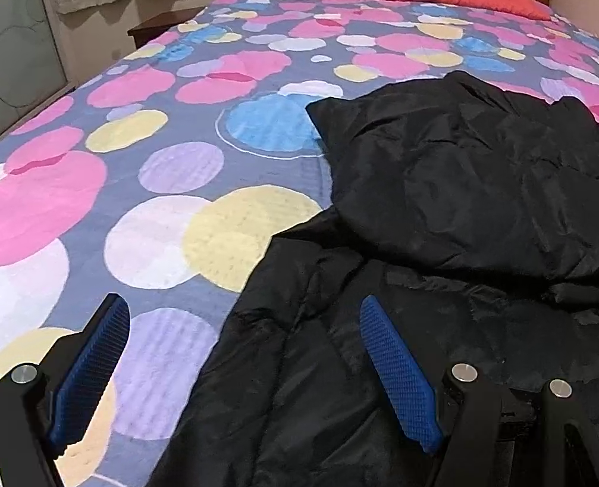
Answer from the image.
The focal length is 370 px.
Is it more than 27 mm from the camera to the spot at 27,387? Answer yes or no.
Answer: Yes.
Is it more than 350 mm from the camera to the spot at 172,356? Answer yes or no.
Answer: No.
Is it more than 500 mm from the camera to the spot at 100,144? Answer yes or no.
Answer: No.
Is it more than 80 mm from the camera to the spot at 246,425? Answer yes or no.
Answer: Yes.
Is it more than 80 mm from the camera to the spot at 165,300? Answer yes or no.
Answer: Yes.
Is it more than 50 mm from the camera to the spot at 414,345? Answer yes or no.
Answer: Yes.
